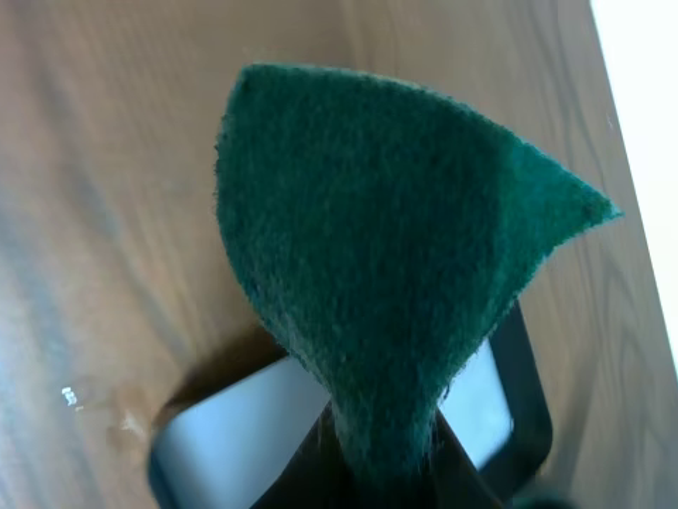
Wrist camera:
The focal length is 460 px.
The distance from the camera to the spot at pixel <383, 140> is 64 mm.
Relative to the camera, the sponge at <377, 284> sits at a depth of 63 mm.
The spot at pixel <132, 209> sits 255 mm from the camera.
The direct distance between the sponge at <377, 284> and the spot at pixel <113, 359> works out to 227 mm.
Relative to the camera, the spot at pixel <269, 429> sits at a depth of 283 mm.
As the crow flies, the spot at pixel <667, 95> to the spot at pixel <132, 209> is 524 mm.
The spot at pixel <160, 120> is at a depth of 264 mm.
Of the spot at pixel <139, 47> and the spot at pixel <667, 95>, the lower depth value goes to the spot at pixel <139, 47>.
